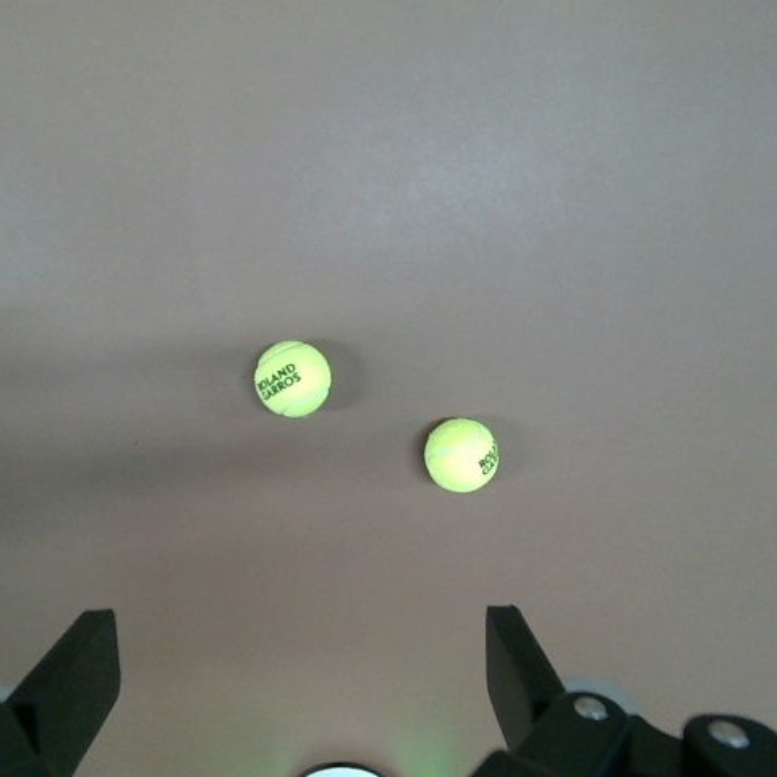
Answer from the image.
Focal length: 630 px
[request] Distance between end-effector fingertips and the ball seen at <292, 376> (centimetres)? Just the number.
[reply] 39.8
